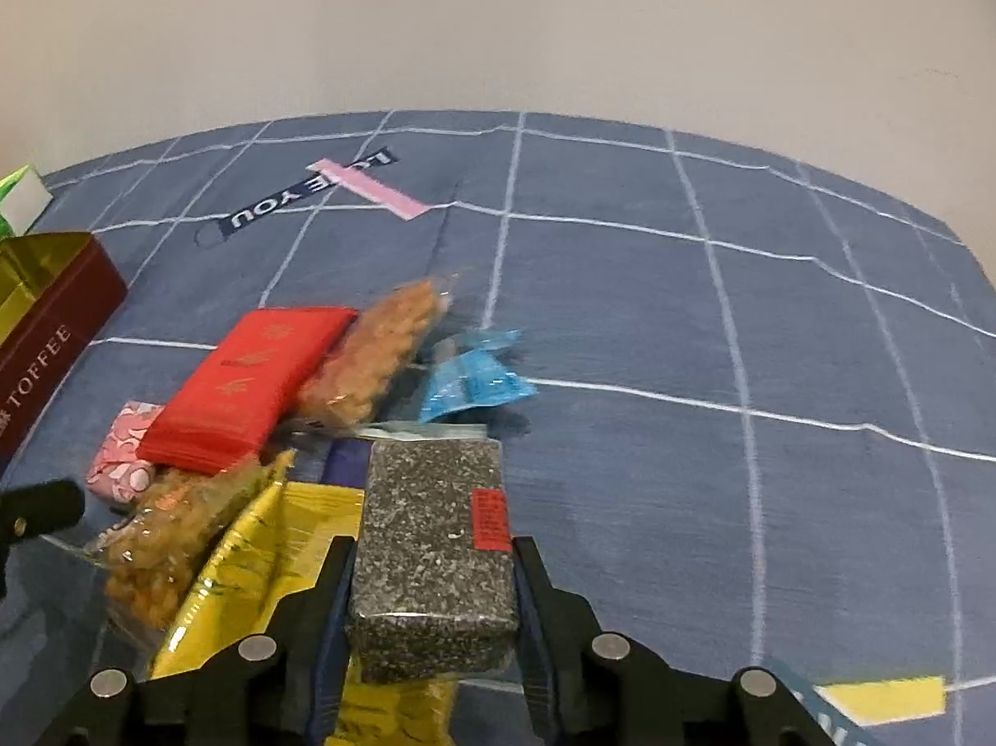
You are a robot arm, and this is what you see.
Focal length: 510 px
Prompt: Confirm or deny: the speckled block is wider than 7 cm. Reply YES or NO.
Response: NO

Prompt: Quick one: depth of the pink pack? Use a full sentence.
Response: The pink pack appears at a camera distance of 18.3 cm.

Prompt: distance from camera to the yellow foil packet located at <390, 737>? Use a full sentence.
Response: Relative to the camera, the yellow foil packet located at <390, 737> sits at a depth of 11.4 cm.

